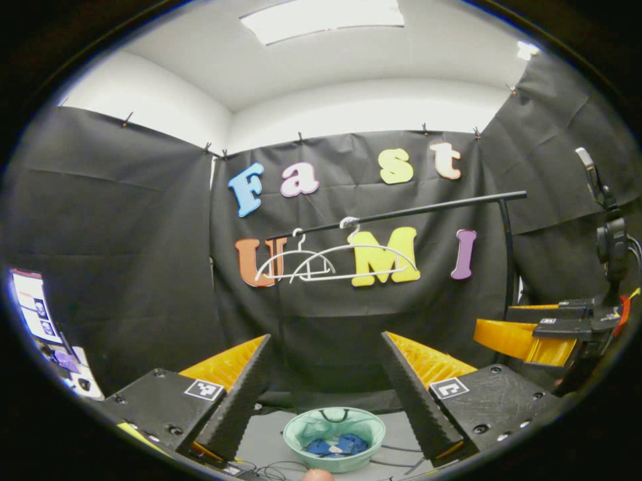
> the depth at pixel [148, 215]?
Depth: 32.5in.
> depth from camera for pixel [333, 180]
Close to 42.5in.
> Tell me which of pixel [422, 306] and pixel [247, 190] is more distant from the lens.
Probably pixel [247, 190].
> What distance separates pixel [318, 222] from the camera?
Roughly 42.3in.
